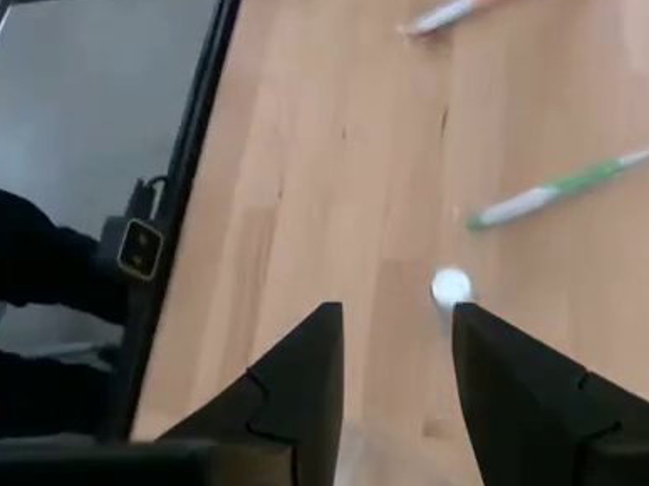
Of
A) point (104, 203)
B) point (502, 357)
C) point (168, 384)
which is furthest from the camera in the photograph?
point (104, 203)

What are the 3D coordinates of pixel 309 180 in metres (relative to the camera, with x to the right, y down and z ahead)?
(-0.013, -0.055, 0.478)

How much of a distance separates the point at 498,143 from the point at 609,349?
7.03 inches

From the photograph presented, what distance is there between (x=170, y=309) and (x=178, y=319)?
0.013m

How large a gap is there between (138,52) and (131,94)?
0.584ft

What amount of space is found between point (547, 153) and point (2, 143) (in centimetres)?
202.4

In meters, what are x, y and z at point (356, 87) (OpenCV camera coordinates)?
(0.030, -0.143, 0.498)

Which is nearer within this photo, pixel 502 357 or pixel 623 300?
pixel 502 357

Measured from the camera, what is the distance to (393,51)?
1.641ft

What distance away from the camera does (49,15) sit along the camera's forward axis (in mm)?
2133

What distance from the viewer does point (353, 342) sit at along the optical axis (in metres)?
0.414

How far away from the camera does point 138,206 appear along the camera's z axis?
0.480 metres

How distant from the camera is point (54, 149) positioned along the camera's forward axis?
1843 mm

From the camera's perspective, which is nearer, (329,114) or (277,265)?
(277,265)

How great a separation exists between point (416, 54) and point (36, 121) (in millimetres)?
1817

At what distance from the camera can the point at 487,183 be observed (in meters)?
0.424

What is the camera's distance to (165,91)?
178.0 centimetres

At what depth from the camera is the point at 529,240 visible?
397mm

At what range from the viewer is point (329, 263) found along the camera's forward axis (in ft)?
1.454

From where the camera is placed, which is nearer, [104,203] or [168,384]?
[168,384]

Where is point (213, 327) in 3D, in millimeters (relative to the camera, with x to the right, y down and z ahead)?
(-91, 70, 456)

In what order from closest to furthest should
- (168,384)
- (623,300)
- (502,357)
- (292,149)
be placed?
(502,357) < (623,300) < (168,384) < (292,149)

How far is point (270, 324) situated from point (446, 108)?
234 millimetres
